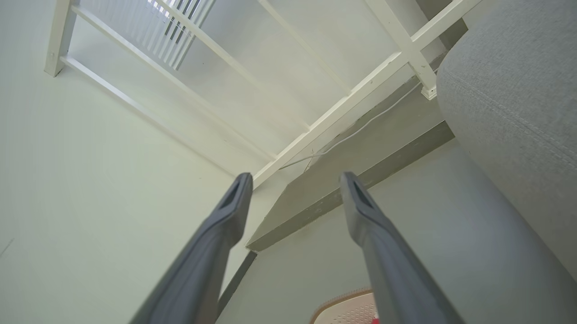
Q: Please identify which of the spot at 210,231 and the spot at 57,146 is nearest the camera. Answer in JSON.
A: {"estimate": "spot at 210,231"}
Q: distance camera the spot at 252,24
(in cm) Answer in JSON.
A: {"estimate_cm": 79.6}
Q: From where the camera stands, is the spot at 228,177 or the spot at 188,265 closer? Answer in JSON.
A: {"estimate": "spot at 188,265"}
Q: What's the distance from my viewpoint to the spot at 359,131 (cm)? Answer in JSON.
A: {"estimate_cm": 87.5}
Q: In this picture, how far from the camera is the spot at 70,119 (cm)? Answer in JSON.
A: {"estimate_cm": 73.0}
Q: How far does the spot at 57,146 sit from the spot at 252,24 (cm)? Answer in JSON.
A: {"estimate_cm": 79.3}
